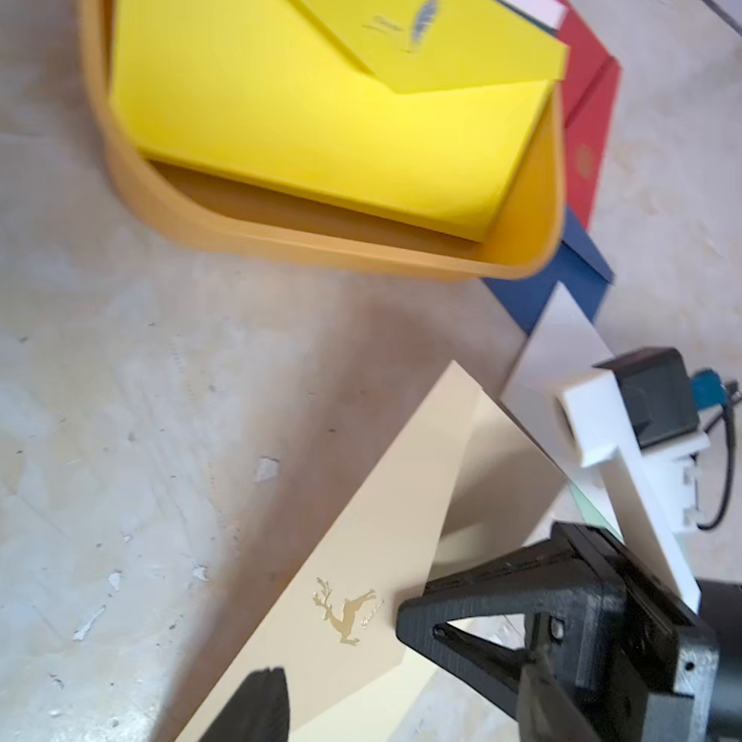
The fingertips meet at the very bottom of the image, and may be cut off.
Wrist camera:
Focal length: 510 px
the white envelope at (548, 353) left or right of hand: right
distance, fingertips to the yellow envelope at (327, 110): 235 millimetres
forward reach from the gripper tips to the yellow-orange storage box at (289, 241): 148 millimetres
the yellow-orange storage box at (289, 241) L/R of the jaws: left
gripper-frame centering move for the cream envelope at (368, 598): 10 millimetres left / 77 millimetres down
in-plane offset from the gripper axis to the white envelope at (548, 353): 120 millimetres right / 50 millimetres down
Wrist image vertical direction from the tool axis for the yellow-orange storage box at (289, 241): up
